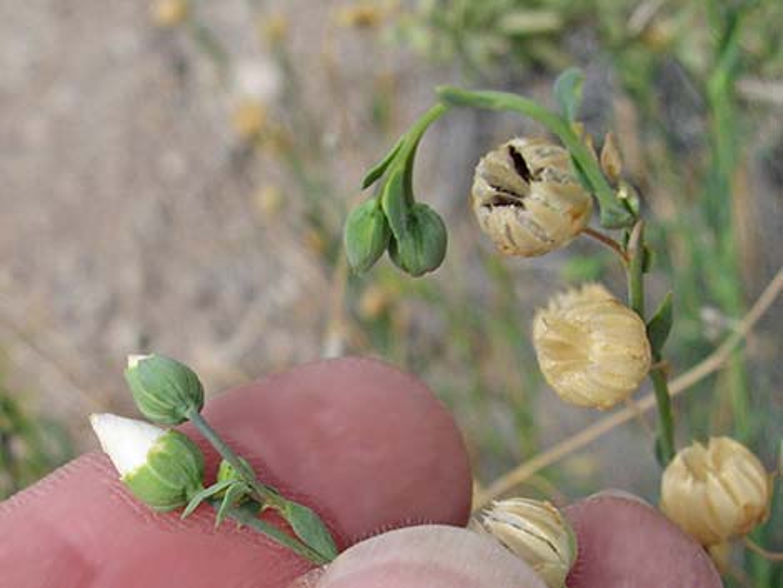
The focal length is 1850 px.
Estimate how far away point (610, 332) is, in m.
0.10
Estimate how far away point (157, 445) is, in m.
0.10
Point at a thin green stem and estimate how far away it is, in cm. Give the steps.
Position in the image: (657, 358)
Opposite edges: (633, 227), (670, 460)
Size in pixels = sqrt((670 - 633)^2 + (460 - 227)^2) = 236 px
Actual size ≈ 1.4 cm
Distance = focal length * actual size / size in pixels = 1850 * 1.4 / 236 = 11.0 cm
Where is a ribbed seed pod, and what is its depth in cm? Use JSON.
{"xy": [592, 347], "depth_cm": 10.5}
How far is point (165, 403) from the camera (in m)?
0.10
